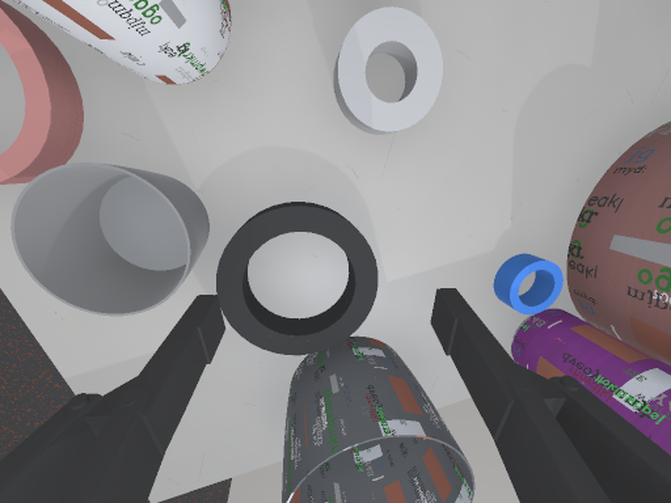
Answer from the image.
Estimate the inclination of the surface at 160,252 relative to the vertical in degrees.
90 degrees.
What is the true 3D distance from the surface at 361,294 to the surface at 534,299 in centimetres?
16 centimetres.
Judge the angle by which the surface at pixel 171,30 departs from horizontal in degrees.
90 degrees.
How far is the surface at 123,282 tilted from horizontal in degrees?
84 degrees.
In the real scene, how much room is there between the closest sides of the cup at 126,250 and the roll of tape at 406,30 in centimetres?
11 centimetres.
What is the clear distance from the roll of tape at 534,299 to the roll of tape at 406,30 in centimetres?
14 centimetres.
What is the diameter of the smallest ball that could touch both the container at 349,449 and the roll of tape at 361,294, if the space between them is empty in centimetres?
1 centimetre.
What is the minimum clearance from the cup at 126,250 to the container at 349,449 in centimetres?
11 centimetres.
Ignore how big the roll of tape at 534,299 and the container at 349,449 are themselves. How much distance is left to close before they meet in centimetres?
10 centimetres.
